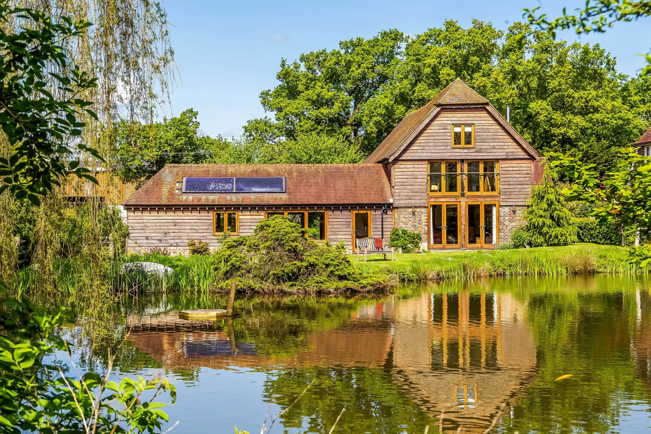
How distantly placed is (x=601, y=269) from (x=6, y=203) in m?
21.5

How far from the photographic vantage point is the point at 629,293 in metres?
18.2

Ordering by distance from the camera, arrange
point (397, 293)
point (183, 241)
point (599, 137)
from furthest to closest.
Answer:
1. point (599, 137)
2. point (183, 241)
3. point (397, 293)

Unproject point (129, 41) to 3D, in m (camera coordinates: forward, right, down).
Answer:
(7.25, -2.25, -2.01)

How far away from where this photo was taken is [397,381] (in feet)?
31.8

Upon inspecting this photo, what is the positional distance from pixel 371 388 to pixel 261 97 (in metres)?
40.8

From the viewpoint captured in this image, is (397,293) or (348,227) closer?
(397,293)

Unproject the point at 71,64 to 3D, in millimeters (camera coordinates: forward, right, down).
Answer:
(6953, -2796, -1680)

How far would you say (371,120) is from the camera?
43.2 m

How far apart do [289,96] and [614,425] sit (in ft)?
137

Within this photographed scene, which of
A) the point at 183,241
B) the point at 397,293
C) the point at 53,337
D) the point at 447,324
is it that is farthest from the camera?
the point at 183,241

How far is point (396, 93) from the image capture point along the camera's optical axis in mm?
42688

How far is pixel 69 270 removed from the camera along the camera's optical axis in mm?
8453

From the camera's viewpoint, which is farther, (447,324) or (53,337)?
(447,324)

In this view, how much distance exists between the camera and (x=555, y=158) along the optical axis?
6395 millimetres

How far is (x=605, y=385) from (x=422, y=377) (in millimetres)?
2644

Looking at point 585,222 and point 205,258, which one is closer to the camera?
point 205,258

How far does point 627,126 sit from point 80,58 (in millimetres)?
41439

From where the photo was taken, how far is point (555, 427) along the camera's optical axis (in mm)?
7535

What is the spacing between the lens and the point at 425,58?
141ft

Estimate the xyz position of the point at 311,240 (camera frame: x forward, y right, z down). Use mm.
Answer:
(20453, -448, 746)

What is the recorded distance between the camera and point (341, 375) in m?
9.98

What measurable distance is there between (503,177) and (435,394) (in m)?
21.5
